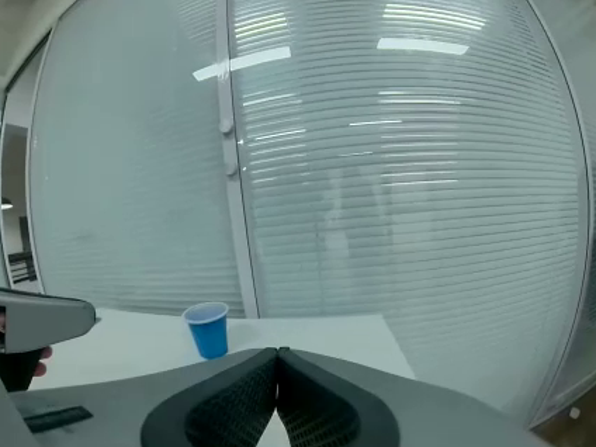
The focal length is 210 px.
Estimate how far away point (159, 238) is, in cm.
52.8
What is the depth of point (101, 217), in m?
0.556
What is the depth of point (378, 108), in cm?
39.8
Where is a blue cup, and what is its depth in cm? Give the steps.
Pixel: (205, 329)
Edge pixels: (190, 331), (227, 331)
Span in the image = 227 - 190 = 37 px
True span: about 5.5 cm
Distance = focal length * true span / span in the image = 210 * 5.5 / 37 = 31.2 cm
